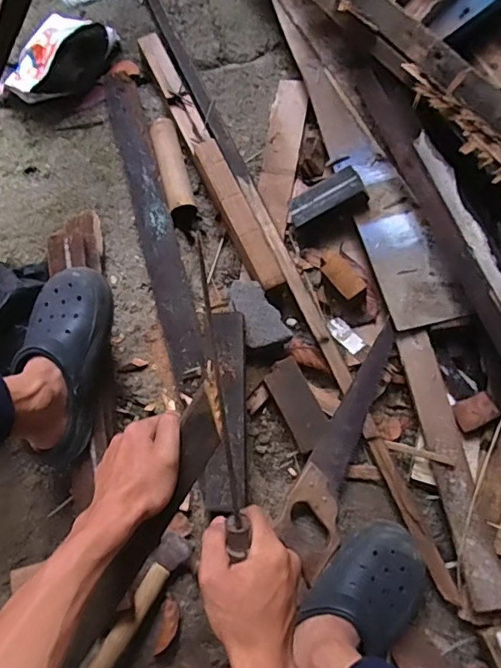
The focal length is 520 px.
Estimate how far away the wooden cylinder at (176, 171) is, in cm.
91.9
